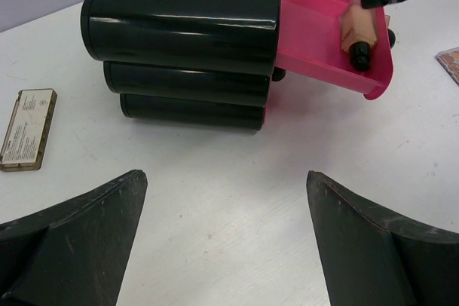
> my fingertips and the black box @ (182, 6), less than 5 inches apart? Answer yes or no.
no
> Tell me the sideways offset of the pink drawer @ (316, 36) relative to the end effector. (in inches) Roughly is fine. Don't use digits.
four inches to the right
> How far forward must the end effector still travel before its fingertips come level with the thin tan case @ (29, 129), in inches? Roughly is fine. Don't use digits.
eight inches
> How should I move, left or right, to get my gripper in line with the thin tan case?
left
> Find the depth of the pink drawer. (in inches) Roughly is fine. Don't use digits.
fourteen inches
